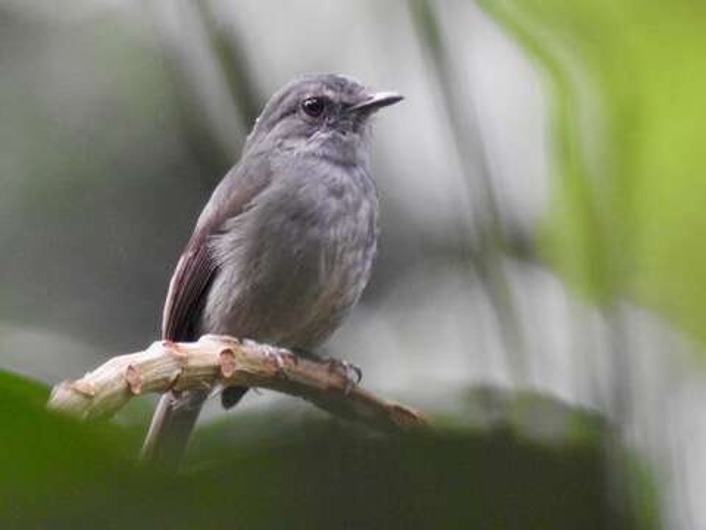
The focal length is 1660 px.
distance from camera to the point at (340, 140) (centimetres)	46.4
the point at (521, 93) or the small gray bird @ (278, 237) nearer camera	point at (521, 93)
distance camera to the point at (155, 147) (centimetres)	48.0
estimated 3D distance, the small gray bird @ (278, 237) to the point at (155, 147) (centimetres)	6.4
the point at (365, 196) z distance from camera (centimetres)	44.4
